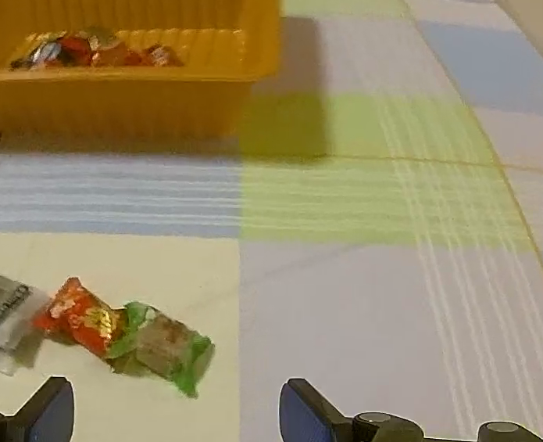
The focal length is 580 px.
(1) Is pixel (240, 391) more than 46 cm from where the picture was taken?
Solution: No.
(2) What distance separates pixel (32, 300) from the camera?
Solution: It's roughly 26.1 cm from the lens.
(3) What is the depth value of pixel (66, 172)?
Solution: Pixel (66, 172) sits about 35.0 cm away.
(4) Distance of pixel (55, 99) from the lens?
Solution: Its depth is about 34.3 cm.
